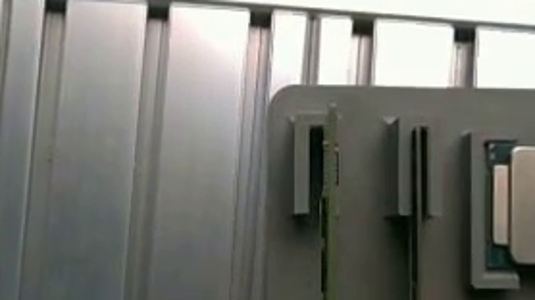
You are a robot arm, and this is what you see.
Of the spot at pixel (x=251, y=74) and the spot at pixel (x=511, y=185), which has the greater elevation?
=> the spot at pixel (x=511, y=185)
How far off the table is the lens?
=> 29.0 centimeters
